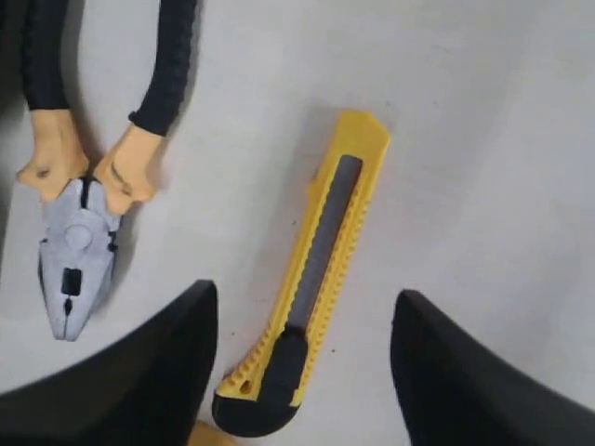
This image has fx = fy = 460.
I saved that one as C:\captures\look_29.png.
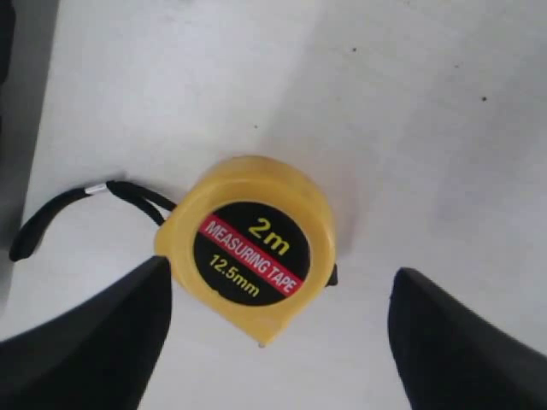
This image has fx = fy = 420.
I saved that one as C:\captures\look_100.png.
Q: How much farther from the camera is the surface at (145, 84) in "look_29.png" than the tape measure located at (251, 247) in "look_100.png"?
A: 0.029 m
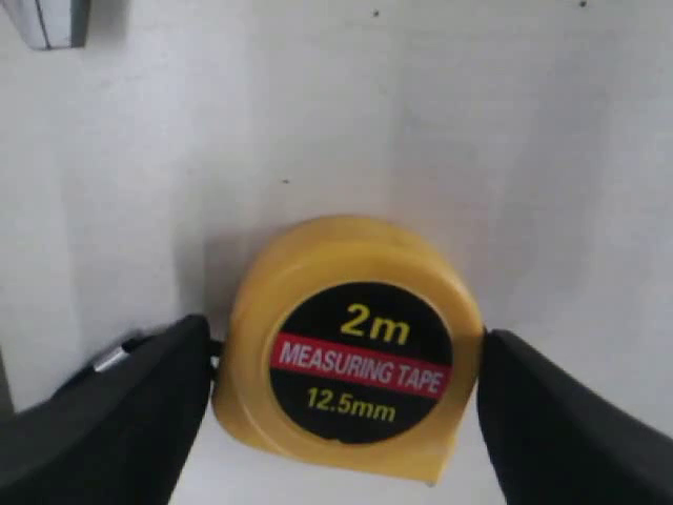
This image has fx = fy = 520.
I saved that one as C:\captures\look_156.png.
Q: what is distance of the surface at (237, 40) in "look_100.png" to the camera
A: roughly 0.137 m
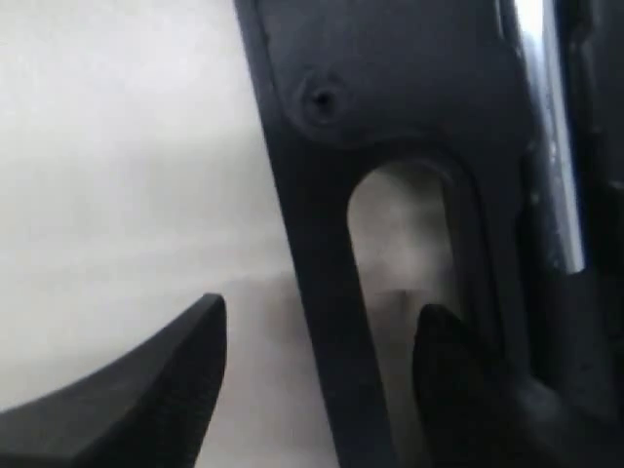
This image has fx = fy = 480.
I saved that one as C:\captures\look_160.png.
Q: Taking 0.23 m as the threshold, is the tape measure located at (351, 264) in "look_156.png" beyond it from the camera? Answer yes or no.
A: no
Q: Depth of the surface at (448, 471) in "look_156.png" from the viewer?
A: roughly 0.152 m
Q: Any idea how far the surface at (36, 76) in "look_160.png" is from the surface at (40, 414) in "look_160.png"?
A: roughly 0.099 m
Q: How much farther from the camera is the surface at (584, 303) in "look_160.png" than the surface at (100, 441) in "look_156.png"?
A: 0.035 m
